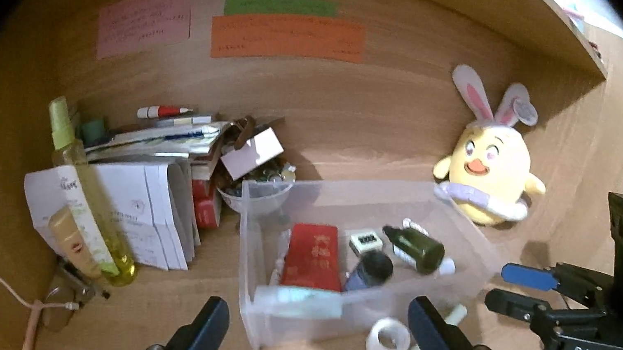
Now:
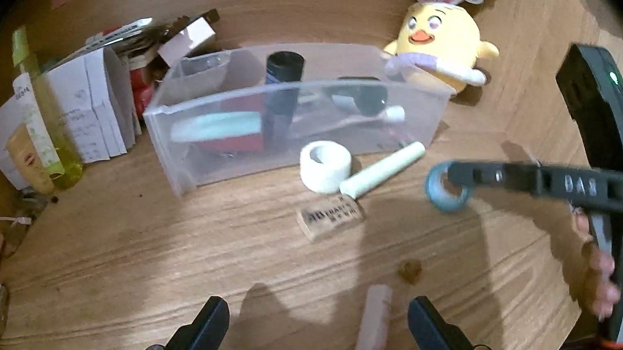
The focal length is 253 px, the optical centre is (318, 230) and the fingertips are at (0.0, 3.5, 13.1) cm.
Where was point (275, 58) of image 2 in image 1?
[366, 264]
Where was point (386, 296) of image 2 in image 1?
out of view
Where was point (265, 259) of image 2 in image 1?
out of view
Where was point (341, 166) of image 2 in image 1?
out of view
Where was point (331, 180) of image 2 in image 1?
out of view
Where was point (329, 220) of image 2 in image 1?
out of view
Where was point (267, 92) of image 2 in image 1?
[352, 289]
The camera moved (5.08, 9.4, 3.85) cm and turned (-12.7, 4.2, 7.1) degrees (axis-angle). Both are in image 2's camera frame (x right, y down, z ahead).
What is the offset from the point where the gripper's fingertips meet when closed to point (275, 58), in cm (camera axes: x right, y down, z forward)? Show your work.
Match in image 1: (366, 264)
Lens distortion: too large to triangulate
Depth by eye ≈ 13.7 cm
Right of the camera ≈ -2.8 cm
Down from the camera ≈ -11.4 cm
From the fingertips = (right, down, depth) - fingertips = (-2.8, -11.4, 13.7) - (0.0, 3.5, 13.1) = (-2.8, -14.9, 0.6) cm
Between the fingers? no
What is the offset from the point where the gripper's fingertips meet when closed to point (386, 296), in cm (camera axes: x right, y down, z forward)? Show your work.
Match in image 1: out of view, so can't triangulate
Depth by eye ≈ 12.8 cm
Right of the camera ≈ 3.6 cm
Down from the camera ≈ 3.5 cm
From the fingertips = (right, down, depth) - fingertips = (3.6, 3.5, 12.8) - (0.0, 3.5, 13.1) = (3.6, 0.0, -0.3) cm
Between the fingers? maybe
